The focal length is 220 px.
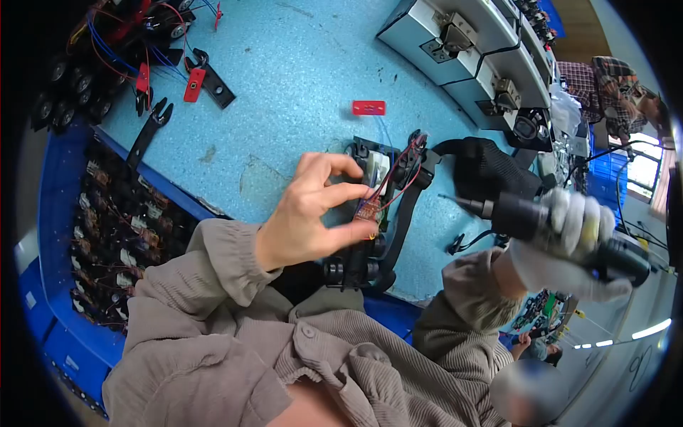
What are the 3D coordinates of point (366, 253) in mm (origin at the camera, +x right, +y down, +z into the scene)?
(22, 46, 279)

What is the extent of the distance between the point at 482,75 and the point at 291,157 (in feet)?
0.941

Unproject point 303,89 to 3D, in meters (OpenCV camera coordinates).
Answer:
(-0.054, -0.150, 0.221)

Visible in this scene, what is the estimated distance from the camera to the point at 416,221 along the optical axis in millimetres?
335

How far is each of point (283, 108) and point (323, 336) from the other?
275 millimetres

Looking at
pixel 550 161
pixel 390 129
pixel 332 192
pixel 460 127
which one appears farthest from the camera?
pixel 550 161

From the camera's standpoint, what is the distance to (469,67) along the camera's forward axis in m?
0.203

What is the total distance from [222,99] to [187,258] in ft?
0.615

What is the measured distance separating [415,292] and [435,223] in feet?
0.449

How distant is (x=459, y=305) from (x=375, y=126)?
0.816ft

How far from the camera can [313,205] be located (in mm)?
188

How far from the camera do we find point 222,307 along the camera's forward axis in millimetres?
257

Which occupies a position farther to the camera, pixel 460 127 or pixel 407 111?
pixel 460 127

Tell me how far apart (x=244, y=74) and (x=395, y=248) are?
11.81 inches

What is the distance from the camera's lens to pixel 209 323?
242mm

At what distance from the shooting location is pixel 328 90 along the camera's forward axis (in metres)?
0.232

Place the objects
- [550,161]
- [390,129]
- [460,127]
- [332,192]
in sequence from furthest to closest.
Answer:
[550,161] → [460,127] → [390,129] → [332,192]

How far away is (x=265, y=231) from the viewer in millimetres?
203

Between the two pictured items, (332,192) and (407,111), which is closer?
(332,192)

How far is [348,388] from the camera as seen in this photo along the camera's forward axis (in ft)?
0.459

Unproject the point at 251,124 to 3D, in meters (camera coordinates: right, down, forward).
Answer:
(-0.110, -0.103, 0.212)

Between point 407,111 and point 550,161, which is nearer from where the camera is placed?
point 407,111

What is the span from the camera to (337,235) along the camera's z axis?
20.7 centimetres
